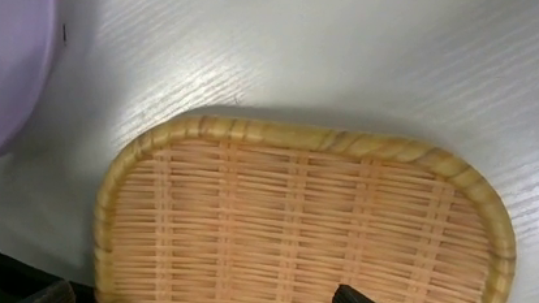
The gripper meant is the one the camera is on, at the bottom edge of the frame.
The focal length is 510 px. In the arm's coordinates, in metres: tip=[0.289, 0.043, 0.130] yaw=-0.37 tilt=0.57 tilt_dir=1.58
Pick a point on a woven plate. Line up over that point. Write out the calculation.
Woven plate: pixel (233, 223)
Spot straight below the gripper: (261, 197)
Offset right in the image: about -0.014 m
Offset up in the image: about -0.015 m
Image right, in the arm's axes = (cos(yaw), sin(yaw)) = (cos(-0.37), sin(-0.37)) = (0.932, -0.362)
Image up, in the arm's axes = (-sin(yaw), cos(yaw)) = (0.362, 0.932)
Move = offset right * image right + offset up * image up = -0.014 * (0.932, -0.362) + (-0.015) * (0.362, 0.932) = (-0.018, -0.009) m
Target = tip + move = (0.289, 0.043) + (-0.018, -0.009) = (0.271, 0.034) m
Length of the move = sqrt((-0.018)^2 + (-0.009)^2) = 0.02012 m
Lined up before the move (within 0.02 m)? 0.02012 >= 0.02, so no
